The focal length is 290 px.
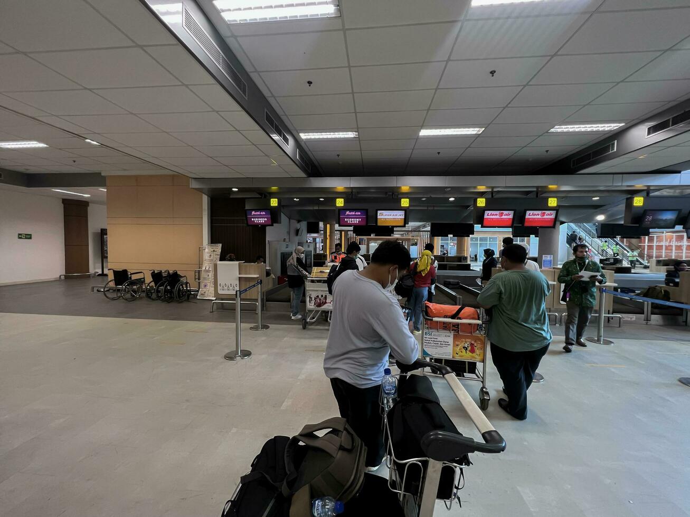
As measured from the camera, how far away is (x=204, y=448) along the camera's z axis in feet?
7.80

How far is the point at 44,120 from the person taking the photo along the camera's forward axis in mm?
4684

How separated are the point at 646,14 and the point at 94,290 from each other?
14100 millimetres

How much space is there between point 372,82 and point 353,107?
84 centimetres

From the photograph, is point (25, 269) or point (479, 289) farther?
point (25, 269)

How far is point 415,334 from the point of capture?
5254mm

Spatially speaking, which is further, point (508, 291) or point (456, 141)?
point (456, 141)

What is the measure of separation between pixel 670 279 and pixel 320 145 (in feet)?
29.6

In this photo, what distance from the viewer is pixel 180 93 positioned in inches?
144

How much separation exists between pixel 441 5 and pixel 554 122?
383cm

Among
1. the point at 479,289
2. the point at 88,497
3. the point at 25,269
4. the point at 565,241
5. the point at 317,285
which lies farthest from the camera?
the point at 565,241

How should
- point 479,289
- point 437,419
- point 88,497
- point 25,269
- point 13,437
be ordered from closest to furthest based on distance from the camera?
point 437,419, point 88,497, point 13,437, point 479,289, point 25,269

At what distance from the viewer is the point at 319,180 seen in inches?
330

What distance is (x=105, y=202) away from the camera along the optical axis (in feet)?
47.3

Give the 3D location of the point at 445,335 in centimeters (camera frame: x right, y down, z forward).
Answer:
(112, 86, 318)

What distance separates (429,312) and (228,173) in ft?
23.1

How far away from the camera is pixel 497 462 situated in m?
2.25

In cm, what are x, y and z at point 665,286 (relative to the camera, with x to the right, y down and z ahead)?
(778, 69, 696)

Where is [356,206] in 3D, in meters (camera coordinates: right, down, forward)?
(0.38, -1.78, 9.80)

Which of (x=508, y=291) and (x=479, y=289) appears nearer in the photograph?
(x=508, y=291)

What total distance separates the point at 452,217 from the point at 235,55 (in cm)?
1262

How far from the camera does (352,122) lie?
533cm

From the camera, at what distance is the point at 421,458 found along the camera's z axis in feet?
3.56
